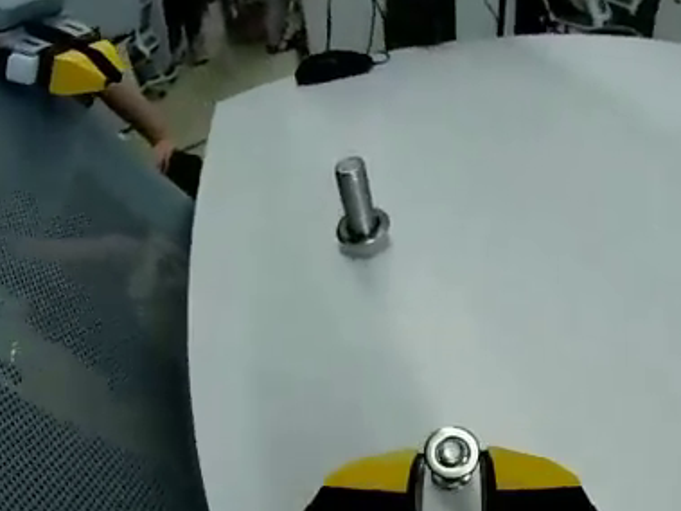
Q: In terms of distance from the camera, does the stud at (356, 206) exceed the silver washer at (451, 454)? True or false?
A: True.
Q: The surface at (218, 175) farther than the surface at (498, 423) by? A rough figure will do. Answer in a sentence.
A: The depth of the surface at (218, 175) exceeds that of the surface at (498, 423) by 0.23 m.
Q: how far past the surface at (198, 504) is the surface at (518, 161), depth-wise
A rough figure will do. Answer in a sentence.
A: The offset in depth of the surface at (518, 161) relative to the surface at (198, 504) is 0.12 m.
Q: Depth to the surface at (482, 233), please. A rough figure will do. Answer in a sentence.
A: In camera coordinates, the surface at (482, 233) has a depth of 0.26 m.
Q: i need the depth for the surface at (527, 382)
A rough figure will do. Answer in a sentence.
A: Relative to the camera, the surface at (527, 382) sits at a depth of 0.18 m.
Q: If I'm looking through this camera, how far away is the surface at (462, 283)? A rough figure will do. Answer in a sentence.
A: Measured from the camera, the surface at (462, 283) is 0.24 m away.
